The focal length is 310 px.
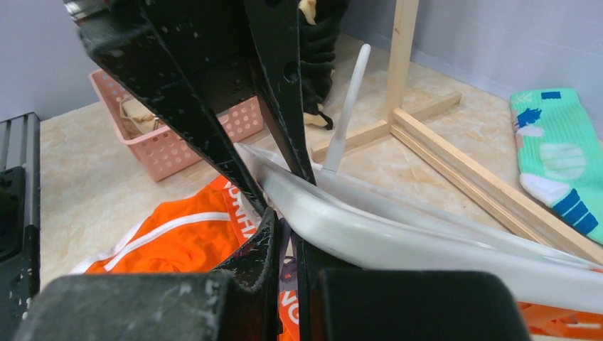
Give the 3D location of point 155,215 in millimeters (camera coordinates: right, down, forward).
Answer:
(-171, 50, 358)

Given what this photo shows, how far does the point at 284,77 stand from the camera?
0.13 m

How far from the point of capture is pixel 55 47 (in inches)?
23.58

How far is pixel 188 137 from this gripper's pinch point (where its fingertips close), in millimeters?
60

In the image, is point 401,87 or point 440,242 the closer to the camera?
point 440,242

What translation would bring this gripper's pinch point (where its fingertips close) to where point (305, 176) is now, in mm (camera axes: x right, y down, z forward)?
(6, -18, 11)

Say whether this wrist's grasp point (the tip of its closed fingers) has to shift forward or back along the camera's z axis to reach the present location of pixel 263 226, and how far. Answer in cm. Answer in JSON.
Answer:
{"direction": "back", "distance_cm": 3.3}

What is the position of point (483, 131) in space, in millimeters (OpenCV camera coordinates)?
(276, -62, 462)

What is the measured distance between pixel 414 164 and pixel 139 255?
0.36m

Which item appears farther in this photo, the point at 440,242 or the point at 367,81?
the point at 367,81

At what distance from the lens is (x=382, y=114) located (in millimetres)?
520

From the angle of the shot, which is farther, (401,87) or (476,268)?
(401,87)

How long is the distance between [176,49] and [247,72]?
42 millimetres

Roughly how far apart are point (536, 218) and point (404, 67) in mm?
234

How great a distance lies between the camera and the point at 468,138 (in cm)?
45.5

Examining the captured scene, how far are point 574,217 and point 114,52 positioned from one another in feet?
1.42

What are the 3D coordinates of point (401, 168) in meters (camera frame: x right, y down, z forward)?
(0.138, -0.006, 0.426)

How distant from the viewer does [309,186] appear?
13.4cm

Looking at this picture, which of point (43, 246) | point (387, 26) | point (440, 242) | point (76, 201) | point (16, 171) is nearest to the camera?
point (440, 242)

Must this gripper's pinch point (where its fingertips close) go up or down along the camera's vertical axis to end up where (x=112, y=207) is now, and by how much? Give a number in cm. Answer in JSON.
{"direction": "down", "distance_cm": 2.9}

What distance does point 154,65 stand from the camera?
10.2 centimetres

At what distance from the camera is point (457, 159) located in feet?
1.24

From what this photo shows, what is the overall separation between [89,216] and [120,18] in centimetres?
41.5

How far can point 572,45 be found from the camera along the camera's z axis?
440mm

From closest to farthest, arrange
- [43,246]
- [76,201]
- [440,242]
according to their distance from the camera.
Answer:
[440,242], [43,246], [76,201]

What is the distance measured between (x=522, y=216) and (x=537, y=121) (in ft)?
0.66

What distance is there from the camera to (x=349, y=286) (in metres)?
0.03
